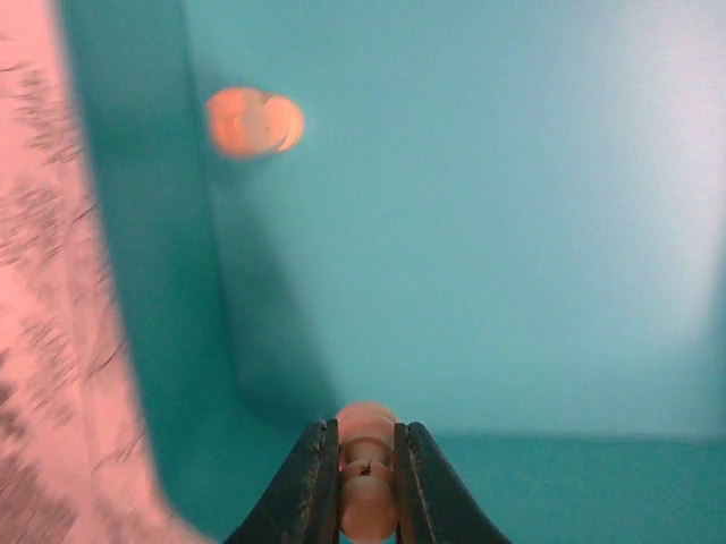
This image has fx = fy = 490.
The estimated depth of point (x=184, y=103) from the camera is 14 cm.
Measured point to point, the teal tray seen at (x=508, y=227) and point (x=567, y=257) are 2 cm apart.
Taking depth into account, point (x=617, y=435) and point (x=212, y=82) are 17 cm apart.
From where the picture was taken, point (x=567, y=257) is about 14 cm away.
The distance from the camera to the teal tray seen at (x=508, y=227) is 14 cm.
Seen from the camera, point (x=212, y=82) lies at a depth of 14 cm.
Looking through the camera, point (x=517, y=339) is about 15 cm away.
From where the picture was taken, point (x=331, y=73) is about 14 cm away.
